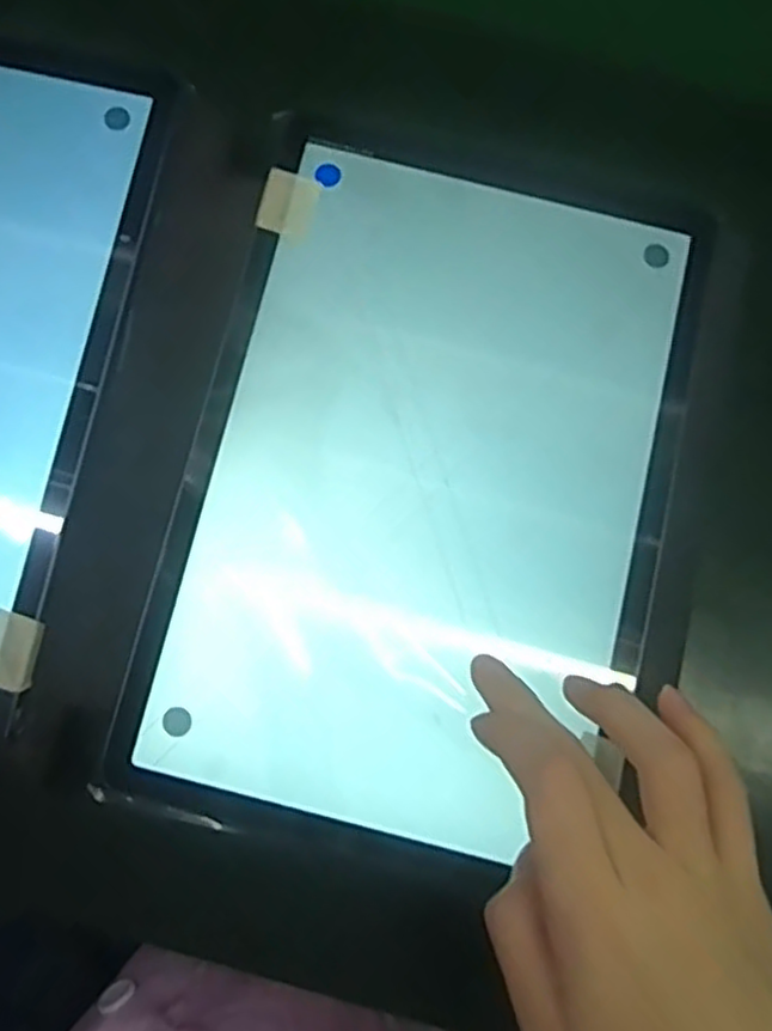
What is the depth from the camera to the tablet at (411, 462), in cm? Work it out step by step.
Edge pixels: (517, 190), (362, 831)
Real size parallel to the image plane ≈ 23.1 cm
Size in pixels = √((517 − 362)² + (831 − 190)²) = 659 px
Focal length ≈ 830 px
Distance from the camera = focal length × real size / size in pixels = 830 × 23.1 / 659 = 29.1 cm
